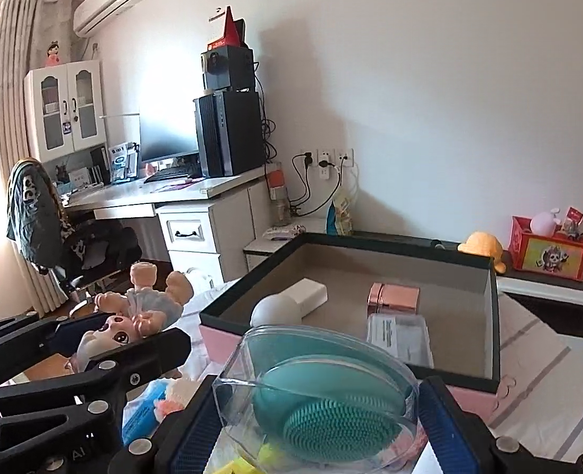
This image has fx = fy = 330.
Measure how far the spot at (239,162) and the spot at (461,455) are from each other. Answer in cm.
approx. 139.2 cm
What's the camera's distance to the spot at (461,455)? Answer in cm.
approx. 6.0 cm
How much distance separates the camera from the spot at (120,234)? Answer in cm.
approx. 171.4 cm
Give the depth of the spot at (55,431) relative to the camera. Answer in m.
approx. 0.060 m
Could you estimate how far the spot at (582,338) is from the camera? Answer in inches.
approx. 31.2 in
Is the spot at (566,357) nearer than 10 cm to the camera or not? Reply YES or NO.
NO
